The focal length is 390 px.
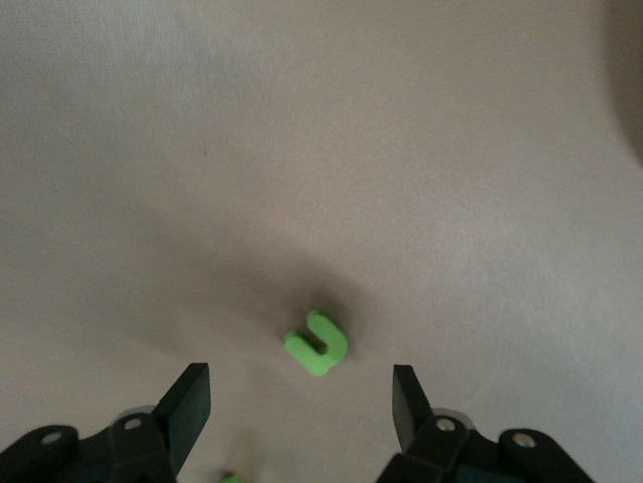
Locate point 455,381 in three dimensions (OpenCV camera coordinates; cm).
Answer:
(6.3, 6.6, 18.8)

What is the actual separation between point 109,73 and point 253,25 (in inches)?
2.45

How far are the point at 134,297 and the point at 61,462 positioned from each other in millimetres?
85

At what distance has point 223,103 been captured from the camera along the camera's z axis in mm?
161

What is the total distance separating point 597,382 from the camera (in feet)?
0.627

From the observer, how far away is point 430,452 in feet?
0.315

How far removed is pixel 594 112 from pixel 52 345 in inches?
10.35

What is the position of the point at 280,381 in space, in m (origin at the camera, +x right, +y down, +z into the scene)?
(-0.021, 0.065, 0.185)

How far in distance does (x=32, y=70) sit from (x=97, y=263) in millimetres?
82

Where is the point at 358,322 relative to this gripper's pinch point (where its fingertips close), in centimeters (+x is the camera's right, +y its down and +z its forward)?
(2.6, -2.7, 1.7)

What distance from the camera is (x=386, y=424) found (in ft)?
0.626

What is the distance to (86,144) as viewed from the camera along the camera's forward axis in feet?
0.532

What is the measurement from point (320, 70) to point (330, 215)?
6.0cm

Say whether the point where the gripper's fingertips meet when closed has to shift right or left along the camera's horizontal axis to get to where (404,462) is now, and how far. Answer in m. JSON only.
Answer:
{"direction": "right", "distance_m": 0.028}

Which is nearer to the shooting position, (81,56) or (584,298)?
(81,56)

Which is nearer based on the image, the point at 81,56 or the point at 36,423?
the point at 81,56

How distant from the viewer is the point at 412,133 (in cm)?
16.6

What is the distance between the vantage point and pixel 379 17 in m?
0.157

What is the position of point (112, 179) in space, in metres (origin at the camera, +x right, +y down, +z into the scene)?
(-0.091, -0.028, 0.165)

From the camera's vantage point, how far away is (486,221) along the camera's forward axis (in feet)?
0.571

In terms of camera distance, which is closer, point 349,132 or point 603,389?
point 349,132

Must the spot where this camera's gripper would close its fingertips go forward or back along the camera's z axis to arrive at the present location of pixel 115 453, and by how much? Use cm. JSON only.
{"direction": "back", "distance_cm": 6.9}

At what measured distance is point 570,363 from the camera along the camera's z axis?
189mm

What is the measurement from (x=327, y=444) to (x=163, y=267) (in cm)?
11.6

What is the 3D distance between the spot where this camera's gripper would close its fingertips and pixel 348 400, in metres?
0.034
